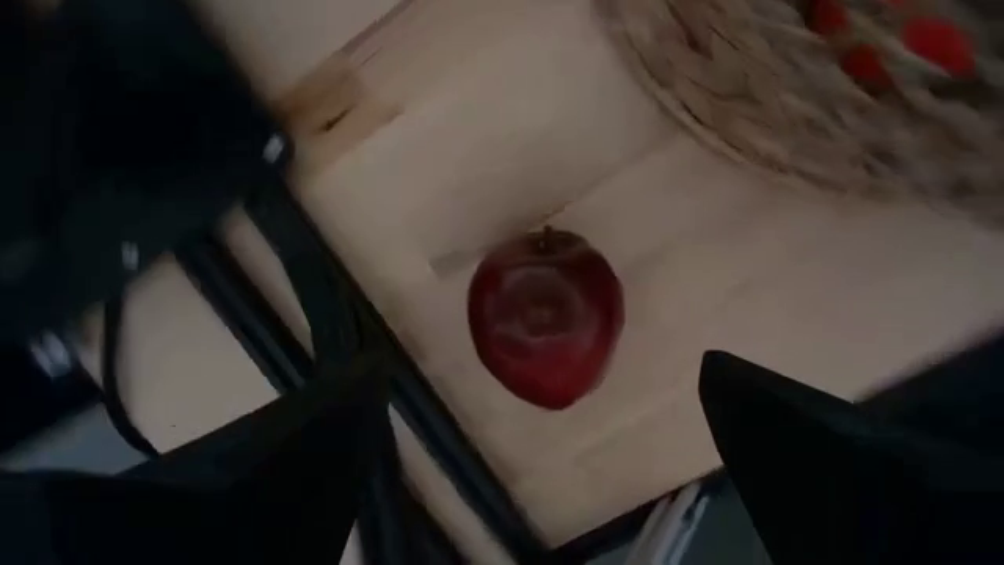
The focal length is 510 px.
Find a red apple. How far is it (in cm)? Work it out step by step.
Position in the image: (545, 316)
Opposite edges: (487, 255), (603, 371)
Size in the image = √((603 − 487)² + (371 − 255)²) = 164 px
Actual size ≈ 9.0 cm
Depth = focal length × actual size / size in the image = 510 × 9.0 / 164 = 28.0 cm
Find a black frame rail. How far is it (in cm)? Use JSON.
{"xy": [457, 457], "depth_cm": 32.8}
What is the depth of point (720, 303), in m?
0.305
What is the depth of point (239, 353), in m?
0.324
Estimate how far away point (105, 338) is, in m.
0.331
